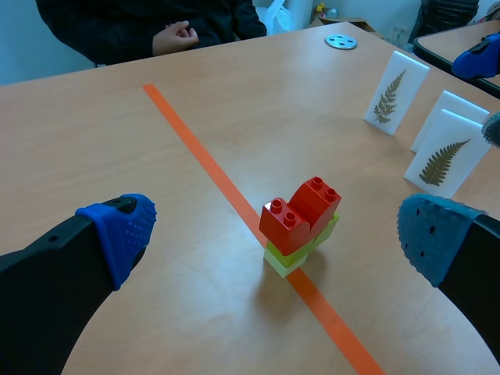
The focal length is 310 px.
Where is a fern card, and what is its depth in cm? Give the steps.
Position in the image: (403, 77)
Endpoints: (377, 127), (412, 59)
Apparent size = √((412 − 377)² + (127 − 59)²) = 76 px
Physical size ≈ 11.0 cm
Depth = focal length × physical size ÷ apparent size = 310 × 11.0 ÷ 76 = 44.9 cm
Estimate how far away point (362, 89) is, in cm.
57.6
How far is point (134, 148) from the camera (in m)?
0.418
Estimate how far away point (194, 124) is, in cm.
46.4
